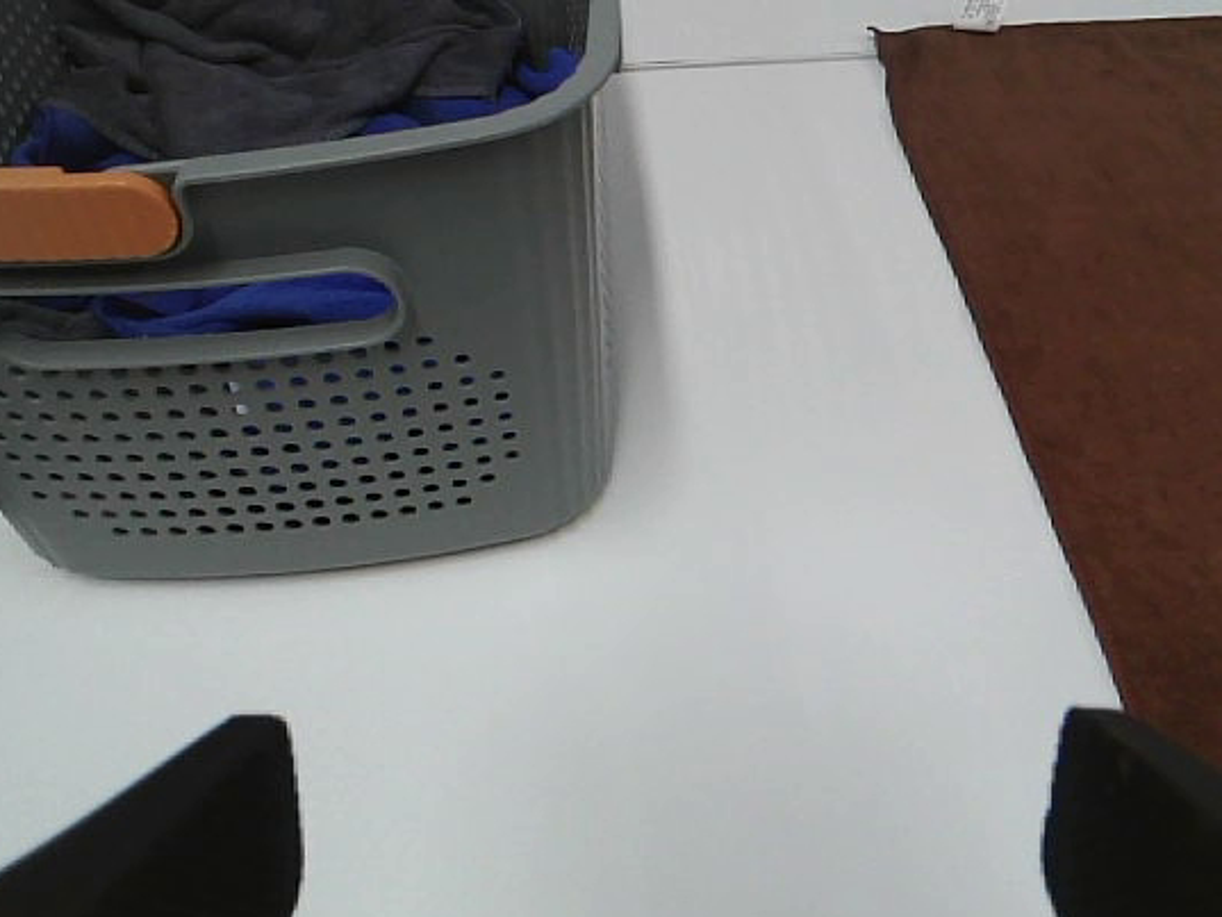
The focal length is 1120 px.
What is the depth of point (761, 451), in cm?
48.4
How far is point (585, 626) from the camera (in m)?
0.427
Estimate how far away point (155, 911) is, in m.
0.089
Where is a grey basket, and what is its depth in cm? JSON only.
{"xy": [292, 431], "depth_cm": 37.2}
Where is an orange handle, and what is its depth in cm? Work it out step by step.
Pixel: (60, 217)
Opposite edges: (64, 171), (64, 262)
Apparent size = 262 - 171 = 91 px
Physical size: about 2.4 cm
Distance = focal length * physical size / apparent size = 1120 * 2.4 / 91 = 29.5 cm
